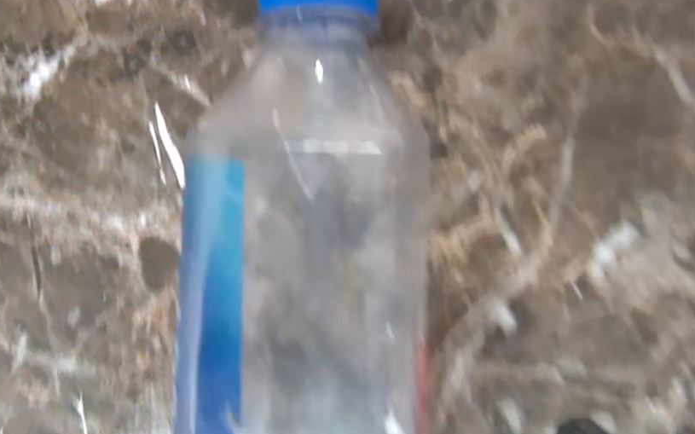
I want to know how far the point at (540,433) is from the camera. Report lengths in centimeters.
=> ~16.2 centimeters.
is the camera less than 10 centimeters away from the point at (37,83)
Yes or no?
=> No.
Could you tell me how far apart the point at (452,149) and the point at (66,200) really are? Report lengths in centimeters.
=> ~13.0 centimeters.
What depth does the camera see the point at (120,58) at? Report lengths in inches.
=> ~7.2 inches.
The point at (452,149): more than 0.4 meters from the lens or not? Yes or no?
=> No.
